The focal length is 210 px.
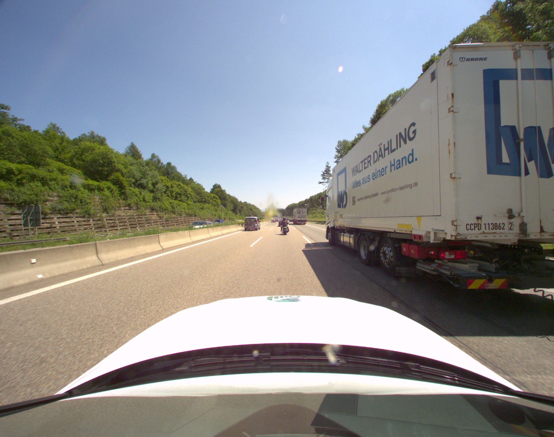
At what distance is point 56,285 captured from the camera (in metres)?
4.93

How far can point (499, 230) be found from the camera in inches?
98.9

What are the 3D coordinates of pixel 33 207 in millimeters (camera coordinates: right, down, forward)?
(-26606, -1015, 22320)

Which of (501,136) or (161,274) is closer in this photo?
(501,136)

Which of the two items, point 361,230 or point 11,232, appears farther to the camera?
point 11,232

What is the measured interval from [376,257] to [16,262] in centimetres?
907

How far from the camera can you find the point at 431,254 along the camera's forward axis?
363 cm

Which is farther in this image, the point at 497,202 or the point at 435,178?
the point at 435,178

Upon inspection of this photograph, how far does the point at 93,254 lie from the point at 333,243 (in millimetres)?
9911

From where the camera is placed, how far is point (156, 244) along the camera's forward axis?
10.3 meters

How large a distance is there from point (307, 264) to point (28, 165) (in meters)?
37.7

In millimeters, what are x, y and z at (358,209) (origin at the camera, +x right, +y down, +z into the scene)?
(2591, -244, 6903)

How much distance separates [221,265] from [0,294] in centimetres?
462

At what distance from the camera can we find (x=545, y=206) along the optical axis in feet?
8.29

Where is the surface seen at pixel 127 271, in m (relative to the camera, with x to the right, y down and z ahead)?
(-4.51, 1.59, 6.10)

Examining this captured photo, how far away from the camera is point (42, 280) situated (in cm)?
530

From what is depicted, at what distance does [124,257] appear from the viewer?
8087 millimetres

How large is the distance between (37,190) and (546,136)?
133 feet

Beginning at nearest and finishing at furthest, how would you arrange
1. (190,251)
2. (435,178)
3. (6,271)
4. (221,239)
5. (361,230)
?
(435,178) → (6,271) → (361,230) → (190,251) → (221,239)

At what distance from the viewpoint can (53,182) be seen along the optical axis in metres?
28.3

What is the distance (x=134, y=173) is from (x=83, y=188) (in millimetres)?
16843

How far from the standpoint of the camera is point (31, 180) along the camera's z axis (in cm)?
2586

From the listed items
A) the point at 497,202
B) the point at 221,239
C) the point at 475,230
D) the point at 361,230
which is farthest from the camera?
the point at 221,239
